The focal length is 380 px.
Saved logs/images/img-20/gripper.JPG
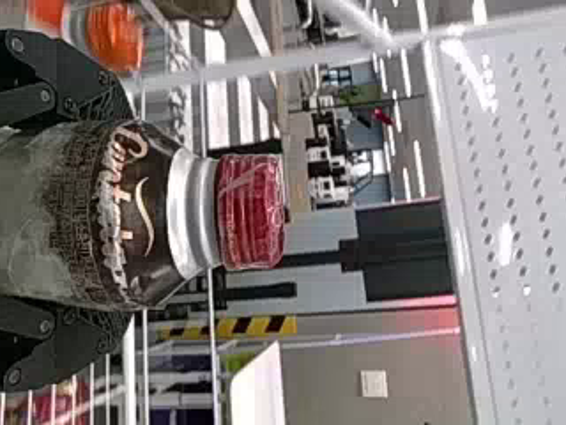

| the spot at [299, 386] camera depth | 7 feet |
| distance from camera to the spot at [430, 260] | 4 feet |
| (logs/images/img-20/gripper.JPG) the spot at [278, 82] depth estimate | 23 feet |
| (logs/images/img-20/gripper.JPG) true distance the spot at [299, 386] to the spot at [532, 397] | 6 feet |
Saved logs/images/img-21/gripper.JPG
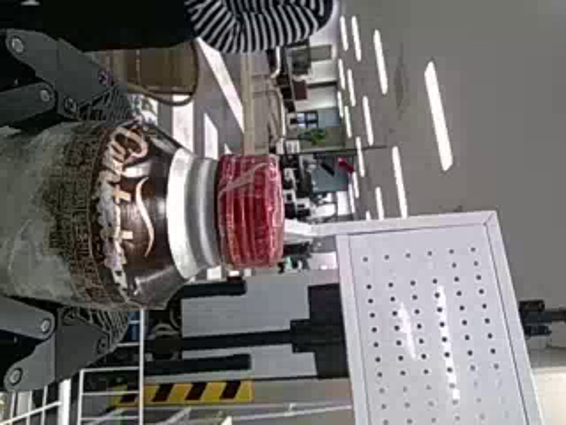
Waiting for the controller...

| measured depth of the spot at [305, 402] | 7 feet |
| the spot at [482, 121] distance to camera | 11 feet |
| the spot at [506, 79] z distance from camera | 10 feet |
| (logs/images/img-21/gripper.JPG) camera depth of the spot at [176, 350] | 5 feet |
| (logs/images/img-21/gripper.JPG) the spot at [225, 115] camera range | 19 feet |
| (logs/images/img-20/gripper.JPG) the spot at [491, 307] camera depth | 1 foot |
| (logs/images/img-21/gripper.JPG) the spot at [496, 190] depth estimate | 10 feet |
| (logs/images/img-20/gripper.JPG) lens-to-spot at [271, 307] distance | 7 feet |
